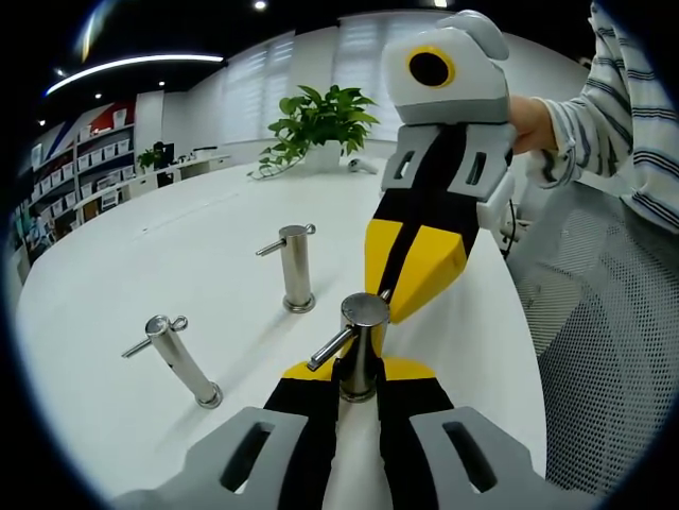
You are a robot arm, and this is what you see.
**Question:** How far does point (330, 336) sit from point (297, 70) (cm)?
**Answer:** ~333.3 cm.

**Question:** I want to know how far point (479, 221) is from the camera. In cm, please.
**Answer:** ~9.8 cm.

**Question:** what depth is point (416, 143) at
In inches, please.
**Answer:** ~5.1 in.

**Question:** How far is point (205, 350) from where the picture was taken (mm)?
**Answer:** ~123 mm.

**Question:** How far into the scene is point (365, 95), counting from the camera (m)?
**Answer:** ~2.036 m.

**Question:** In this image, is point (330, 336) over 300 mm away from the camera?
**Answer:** No.

